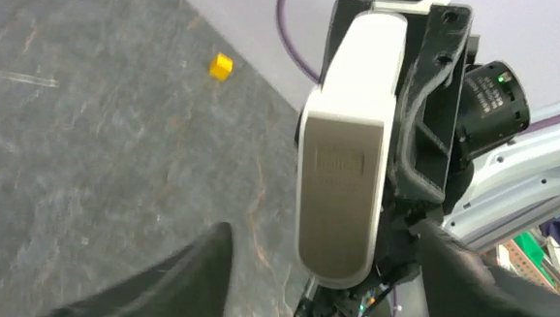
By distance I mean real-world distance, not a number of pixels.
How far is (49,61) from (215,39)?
308mm

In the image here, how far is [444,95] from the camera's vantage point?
20.5 centimetres

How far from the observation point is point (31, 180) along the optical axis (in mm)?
402

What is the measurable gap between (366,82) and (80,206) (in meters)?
0.361

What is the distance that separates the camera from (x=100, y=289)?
0.379 m

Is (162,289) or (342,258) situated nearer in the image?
(162,289)

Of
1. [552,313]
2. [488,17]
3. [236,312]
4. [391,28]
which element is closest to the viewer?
[552,313]

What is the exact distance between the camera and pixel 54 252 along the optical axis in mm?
375

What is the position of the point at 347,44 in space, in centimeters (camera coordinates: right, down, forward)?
(2.5, -4.2, 15.3)

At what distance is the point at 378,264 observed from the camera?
0.503 meters

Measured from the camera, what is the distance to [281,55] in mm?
783

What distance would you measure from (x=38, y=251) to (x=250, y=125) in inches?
14.08

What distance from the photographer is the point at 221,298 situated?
0.427ft

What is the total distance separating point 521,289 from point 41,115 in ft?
1.543

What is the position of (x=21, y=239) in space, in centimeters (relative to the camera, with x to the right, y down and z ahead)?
(-21.0, 6.7, 36.6)

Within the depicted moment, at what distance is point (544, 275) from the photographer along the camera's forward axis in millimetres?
909

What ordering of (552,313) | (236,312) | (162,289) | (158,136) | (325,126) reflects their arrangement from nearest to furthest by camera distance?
(552,313) → (162,289) → (325,126) → (236,312) → (158,136)

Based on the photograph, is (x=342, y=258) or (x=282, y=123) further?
(x=282, y=123)

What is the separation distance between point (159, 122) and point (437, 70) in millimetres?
425

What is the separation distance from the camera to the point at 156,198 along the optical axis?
18.67 inches

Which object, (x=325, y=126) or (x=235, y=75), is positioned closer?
(x=325, y=126)

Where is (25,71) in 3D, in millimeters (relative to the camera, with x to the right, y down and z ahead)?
(-260, -89, 469)

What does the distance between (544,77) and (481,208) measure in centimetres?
34.0
